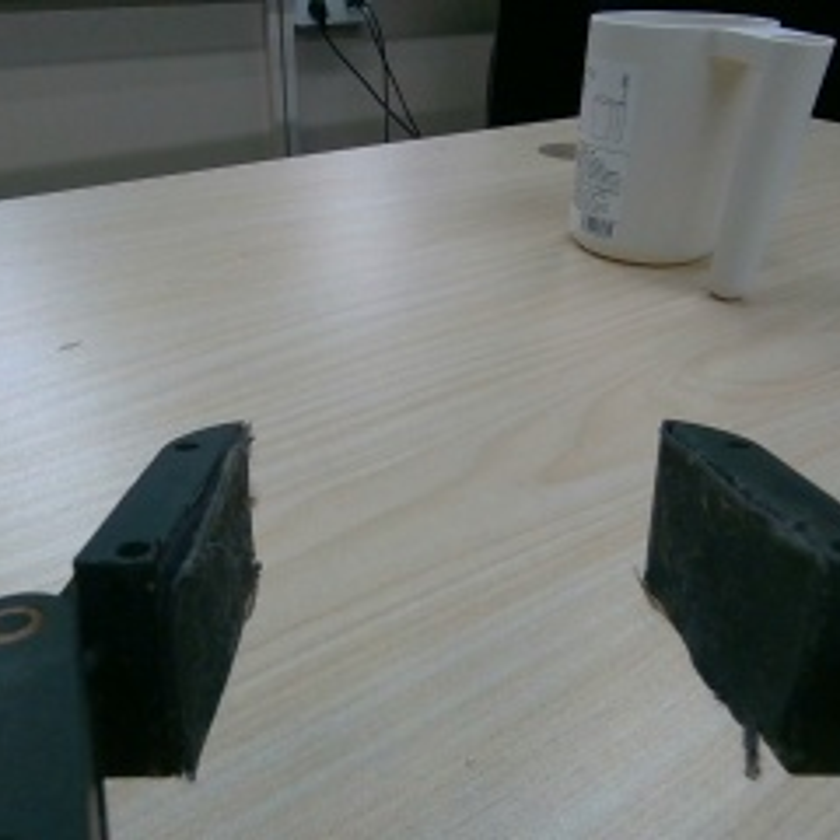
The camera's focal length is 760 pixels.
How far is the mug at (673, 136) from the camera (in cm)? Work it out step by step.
Actual size ~ 9.3 cm
Endpoints: (582, 109), (793, 172)
Size in pixels = sqrt((793 - 582)**2 + (172 - 109)**2) = 220 px
Distance = focal length * actual size / size in pixels = 760 * 9.3 / 220 = 32.1 cm
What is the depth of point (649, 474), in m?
0.215
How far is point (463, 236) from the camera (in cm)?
38.0
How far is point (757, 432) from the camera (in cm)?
23.4
